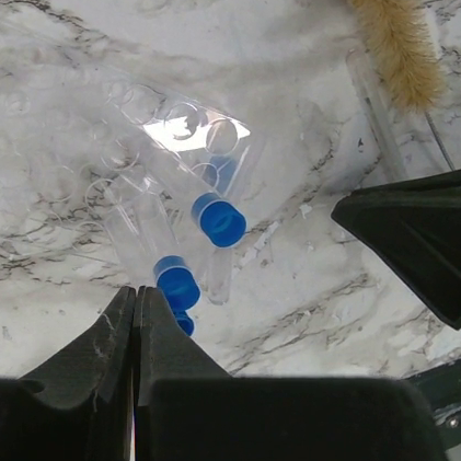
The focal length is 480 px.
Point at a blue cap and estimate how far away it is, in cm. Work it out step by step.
Pixel: (219, 219)
Opposite edges: (205, 232), (233, 204)
Apparent size = sqrt((233 - 205)^2 + (232 - 204)^2) = 40 px
Real size: about 1.2 cm
Depth = focal length * real size / apparent size = 480 * 1.2 / 40 = 14.4 cm
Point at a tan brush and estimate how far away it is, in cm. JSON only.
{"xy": [387, 22], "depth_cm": 22.0}
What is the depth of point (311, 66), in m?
0.229
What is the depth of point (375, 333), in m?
0.340
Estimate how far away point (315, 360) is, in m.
0.332
